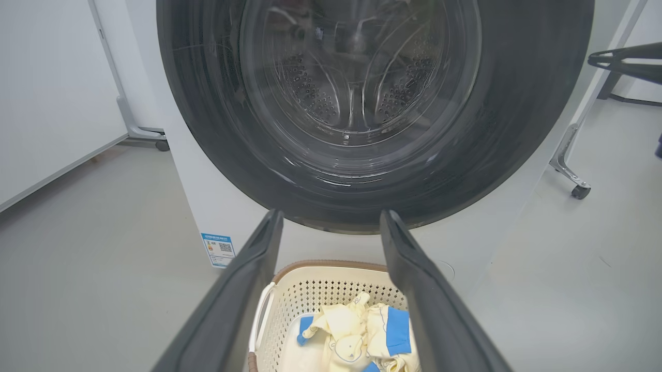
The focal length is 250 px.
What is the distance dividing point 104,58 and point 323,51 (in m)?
1.097

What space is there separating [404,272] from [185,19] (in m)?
0.361

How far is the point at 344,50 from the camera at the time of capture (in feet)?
1.154

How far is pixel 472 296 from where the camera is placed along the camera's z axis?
576 mm

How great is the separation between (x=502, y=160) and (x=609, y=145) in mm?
1713

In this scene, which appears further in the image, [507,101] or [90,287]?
[90,287]

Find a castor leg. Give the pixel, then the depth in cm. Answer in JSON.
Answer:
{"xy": [578, 190], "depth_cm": 91.9}

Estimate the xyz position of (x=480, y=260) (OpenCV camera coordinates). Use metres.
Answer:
(0.285, 0.152, 0.478)

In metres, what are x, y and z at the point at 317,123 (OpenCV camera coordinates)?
(-0.021, -0.092, 0.413)

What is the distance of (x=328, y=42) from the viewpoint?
1.136ft

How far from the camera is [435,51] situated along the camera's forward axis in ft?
1.075

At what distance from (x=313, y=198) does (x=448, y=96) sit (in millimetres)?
242

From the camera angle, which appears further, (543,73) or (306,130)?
(306,130)

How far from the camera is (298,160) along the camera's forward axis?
40.5 centimetres

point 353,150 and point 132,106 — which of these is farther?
point 132,106

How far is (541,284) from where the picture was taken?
610 millimetres

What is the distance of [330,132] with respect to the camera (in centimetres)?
41.8

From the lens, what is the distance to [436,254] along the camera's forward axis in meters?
0.481
